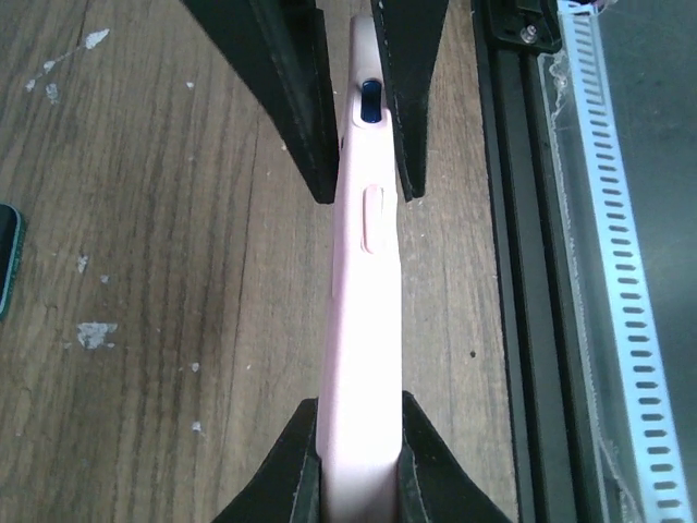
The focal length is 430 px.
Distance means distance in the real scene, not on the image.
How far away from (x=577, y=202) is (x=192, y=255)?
29.4 cm

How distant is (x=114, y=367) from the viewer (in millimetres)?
237

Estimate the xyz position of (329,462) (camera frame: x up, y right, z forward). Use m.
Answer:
(-0.029, -0.003, 0.063)

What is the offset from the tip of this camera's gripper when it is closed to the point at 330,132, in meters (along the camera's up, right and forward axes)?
(0.074, -0.007, 0.030)

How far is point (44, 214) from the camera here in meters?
0.251

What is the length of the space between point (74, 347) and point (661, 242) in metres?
0.430

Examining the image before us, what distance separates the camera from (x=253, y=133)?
297mm

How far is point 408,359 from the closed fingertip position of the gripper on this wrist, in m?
0.186

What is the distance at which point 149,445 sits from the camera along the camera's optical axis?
23.0 cm

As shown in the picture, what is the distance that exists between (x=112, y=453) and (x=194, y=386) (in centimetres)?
5.2

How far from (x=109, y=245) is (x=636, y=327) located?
1.218ft

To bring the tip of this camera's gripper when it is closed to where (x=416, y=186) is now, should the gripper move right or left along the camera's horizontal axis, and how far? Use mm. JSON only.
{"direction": "right", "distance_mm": 18}

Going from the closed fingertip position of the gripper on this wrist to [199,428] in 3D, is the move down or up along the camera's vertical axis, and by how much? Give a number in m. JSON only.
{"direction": "down", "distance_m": 0.057}

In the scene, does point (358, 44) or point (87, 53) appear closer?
point (358, 44)

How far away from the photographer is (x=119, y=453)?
22.6 centimetres

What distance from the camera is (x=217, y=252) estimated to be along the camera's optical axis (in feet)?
0.879

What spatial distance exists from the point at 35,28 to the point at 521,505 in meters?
0.443

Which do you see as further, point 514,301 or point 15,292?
point 514,301

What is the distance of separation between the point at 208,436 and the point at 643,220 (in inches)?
14.40

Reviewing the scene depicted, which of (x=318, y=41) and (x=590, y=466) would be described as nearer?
(x=318, y=41)

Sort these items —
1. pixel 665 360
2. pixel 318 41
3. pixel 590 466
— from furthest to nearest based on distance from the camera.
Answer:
1. pixel 665 360
2. pixel 590 466
3. pixel 318 41

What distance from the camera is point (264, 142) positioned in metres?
0.297

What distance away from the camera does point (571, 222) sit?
1.094 ft

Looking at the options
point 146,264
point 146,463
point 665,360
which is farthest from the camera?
point 665,360

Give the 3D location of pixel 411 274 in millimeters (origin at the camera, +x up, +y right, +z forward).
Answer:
(-6, 40, 293)

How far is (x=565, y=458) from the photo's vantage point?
27.9cm

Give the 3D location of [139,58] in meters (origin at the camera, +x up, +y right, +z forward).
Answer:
(0.144, -0.148, 0.294)
